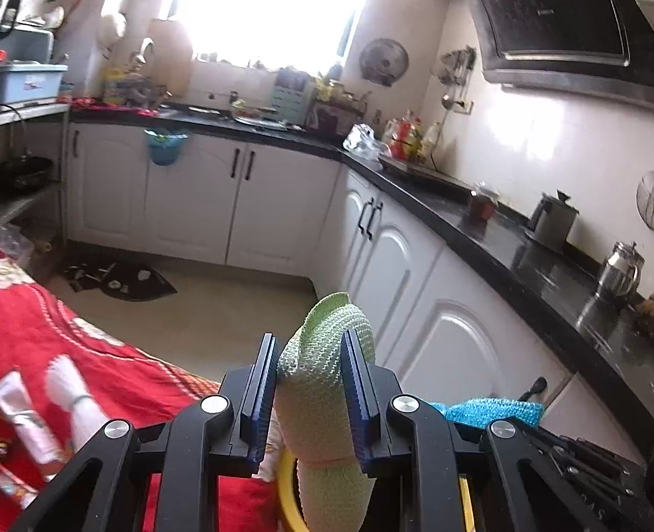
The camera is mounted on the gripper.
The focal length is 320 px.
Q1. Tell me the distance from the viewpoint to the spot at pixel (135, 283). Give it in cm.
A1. about 125.5 cm

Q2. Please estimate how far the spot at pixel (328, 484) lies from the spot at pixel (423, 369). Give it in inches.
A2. about 22.3 in

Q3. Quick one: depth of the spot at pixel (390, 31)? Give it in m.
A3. about 1.544 m

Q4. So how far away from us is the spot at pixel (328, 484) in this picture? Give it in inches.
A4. about 4.9 in

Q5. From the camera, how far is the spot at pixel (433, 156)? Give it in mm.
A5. about 1498 mm

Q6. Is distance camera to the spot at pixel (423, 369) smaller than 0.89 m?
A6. yep

